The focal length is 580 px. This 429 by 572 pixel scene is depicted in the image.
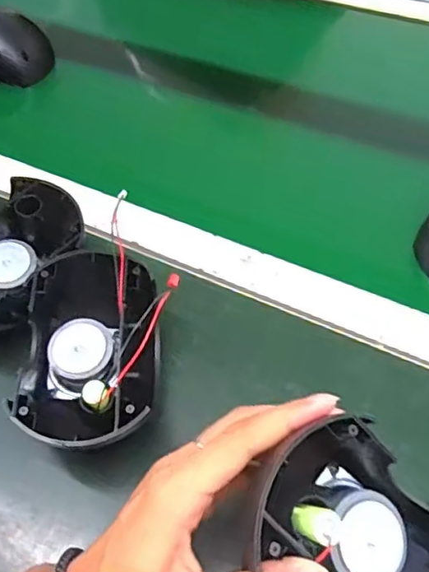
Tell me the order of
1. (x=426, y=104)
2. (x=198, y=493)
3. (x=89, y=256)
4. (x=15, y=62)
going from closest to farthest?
(x=198, y=493) < (x=89, y=256) < (x=15, y=62) < (x=426, y=104)

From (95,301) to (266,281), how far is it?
0.142 meters

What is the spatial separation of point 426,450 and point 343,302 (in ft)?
0.410

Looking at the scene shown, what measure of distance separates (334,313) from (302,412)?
0.638 ft

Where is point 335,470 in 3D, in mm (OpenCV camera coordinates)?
(64, 98, 320)

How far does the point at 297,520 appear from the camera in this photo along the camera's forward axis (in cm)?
26.3

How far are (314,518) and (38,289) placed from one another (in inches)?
9.04

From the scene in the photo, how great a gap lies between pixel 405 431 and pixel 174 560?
0.691ft

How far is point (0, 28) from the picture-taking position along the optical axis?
612 mm

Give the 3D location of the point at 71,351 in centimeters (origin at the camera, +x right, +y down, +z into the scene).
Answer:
(-9.6, 4.4, 38.3)

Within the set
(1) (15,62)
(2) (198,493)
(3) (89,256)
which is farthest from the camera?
(1) (15,62)

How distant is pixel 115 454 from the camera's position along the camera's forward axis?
1.298ft

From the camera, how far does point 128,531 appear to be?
276 mm

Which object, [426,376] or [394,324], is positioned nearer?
[426,376]

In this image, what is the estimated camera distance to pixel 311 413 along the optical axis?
0.919ft

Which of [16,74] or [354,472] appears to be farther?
[16,74]

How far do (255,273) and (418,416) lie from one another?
158mm

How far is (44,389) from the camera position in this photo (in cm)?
39.8

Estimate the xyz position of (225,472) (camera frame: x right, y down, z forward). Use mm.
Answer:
(5, 86, 273)

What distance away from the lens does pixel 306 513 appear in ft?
0.867

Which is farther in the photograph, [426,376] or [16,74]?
[16,74]

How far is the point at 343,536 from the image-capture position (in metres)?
0.295

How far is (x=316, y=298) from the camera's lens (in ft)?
1.547
